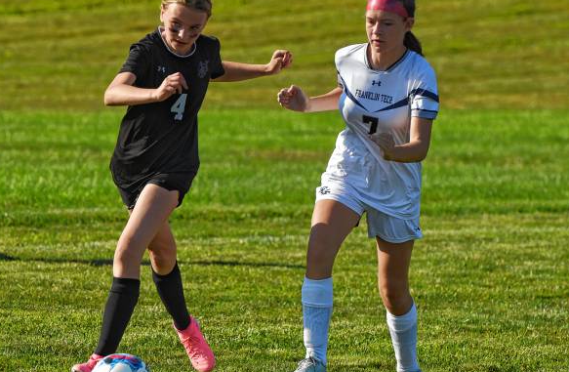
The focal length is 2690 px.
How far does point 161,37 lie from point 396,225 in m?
1.67

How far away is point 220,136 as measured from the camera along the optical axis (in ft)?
176

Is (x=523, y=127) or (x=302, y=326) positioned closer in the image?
(x=302, y=326)

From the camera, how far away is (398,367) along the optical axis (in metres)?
15.1

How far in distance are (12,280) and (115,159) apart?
6955 mm

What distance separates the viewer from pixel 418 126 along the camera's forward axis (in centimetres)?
1415

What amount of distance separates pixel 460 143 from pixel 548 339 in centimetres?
3552

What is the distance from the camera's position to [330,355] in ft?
54.8

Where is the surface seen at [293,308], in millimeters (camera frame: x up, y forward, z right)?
(-923, 20372, 66)

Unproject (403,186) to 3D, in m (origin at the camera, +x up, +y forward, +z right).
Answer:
(-0.01, 14.75, 0.65)

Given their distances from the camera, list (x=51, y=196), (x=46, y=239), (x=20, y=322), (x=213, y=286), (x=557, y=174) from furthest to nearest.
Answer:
(x=557, y=174)
(x=51, y=196)
(x=46, y=239)
(x=213, y=286)
(x=20, y=322)

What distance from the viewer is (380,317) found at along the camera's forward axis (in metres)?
19.7

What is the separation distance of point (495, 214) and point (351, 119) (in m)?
19.6

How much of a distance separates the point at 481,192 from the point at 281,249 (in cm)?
1134

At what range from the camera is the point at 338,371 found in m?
15.7

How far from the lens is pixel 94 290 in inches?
834

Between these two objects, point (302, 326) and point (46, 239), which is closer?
point (302, 326)

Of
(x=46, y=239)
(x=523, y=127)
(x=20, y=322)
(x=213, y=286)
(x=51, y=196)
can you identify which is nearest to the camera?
(x=20, y=322)

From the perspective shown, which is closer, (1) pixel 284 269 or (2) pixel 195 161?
(2) pixel 195 161

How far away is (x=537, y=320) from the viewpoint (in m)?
19.7

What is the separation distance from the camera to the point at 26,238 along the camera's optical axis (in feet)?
90.3

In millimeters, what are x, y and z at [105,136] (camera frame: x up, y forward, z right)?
(993, 53704, -3564)

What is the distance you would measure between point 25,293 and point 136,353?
4.31 m
